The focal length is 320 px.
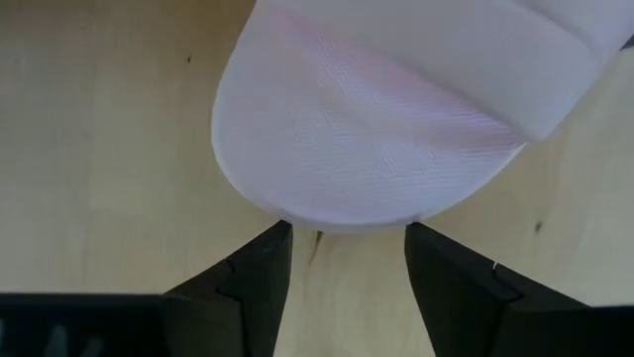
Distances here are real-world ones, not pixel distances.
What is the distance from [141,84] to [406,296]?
0.14 metres

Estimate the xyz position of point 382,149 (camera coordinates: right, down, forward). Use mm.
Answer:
(22, -11, 110)

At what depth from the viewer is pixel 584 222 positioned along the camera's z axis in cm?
12.7

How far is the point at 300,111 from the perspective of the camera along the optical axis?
10.8cm

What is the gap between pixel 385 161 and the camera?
11.1 cm

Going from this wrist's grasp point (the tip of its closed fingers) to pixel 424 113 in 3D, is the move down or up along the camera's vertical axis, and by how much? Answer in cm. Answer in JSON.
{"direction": "up", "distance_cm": 4.2}

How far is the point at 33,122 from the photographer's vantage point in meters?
0.13

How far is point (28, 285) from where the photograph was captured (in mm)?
134

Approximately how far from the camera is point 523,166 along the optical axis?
12.5 cm

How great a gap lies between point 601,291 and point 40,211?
0.764 ft

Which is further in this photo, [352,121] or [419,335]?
[419,335]

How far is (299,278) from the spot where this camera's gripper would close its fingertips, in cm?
3.6

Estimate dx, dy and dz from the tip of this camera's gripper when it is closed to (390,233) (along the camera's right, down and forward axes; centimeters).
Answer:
(1.8, 0.2, 1.9)

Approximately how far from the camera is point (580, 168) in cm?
12.4

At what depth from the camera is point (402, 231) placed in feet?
0.42

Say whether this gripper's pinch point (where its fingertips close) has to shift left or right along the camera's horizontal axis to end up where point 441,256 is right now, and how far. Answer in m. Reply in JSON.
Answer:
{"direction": "right", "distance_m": 0.021}

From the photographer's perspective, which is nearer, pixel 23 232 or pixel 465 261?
pixel 465 261

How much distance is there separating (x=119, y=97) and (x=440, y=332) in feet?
0.45

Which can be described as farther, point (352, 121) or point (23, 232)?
point (23, 232)

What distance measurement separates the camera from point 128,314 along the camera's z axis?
35 millimetres

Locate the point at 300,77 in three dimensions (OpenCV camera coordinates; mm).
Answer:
(-6, -35, 107)

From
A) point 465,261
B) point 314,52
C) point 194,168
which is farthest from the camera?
point 194,168

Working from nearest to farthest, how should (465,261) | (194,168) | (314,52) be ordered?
(465,261) < (314,52) < (194,168)

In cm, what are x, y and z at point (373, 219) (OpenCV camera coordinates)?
(1.9, 1.3, 11.3)

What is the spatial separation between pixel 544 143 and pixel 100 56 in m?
0.17

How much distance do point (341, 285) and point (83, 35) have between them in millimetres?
141
